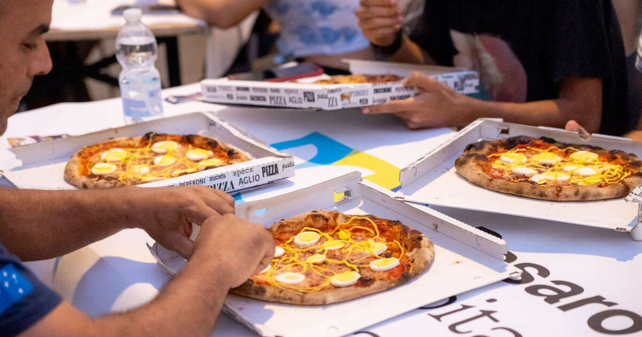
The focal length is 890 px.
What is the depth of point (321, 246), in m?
1.132
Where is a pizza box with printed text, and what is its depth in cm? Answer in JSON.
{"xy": [336, 90], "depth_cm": 150.2}
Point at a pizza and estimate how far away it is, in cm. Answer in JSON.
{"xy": [338, 259], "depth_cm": 110.8}
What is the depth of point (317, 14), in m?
2.099
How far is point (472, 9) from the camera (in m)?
1.747
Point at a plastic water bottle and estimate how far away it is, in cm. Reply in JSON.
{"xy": [138, 70], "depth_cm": 171.6}
